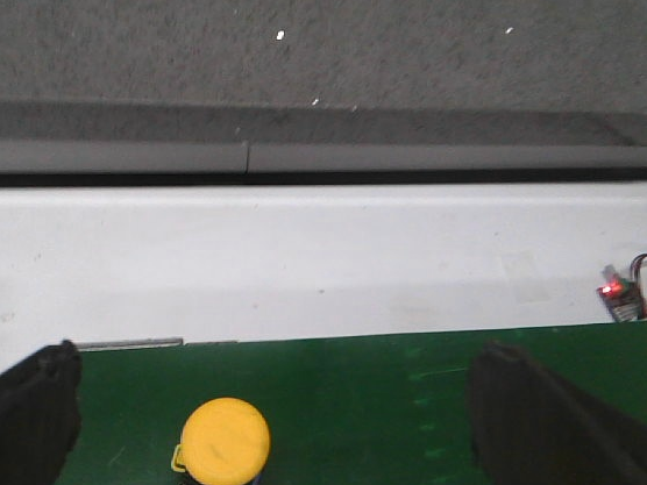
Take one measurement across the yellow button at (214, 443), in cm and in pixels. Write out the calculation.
True size: about 4.0 cm
Endpoints: (180, 443), (269, 443)
Size in the image = 269 - 180 = 89 px
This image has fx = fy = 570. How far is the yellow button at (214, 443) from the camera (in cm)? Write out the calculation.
Distance from the camera = focal length * true size / size in the image = 570 * 4.0 / 89 = 25.6 cm
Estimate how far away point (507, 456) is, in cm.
9.0
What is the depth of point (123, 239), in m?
0.457
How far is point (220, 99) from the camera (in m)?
0.421
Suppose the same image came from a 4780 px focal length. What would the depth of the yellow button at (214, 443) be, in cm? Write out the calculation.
Distance from the camera = focal length * true size / size in the image = 4780 * 4.0 / 89 = 214.8 cm
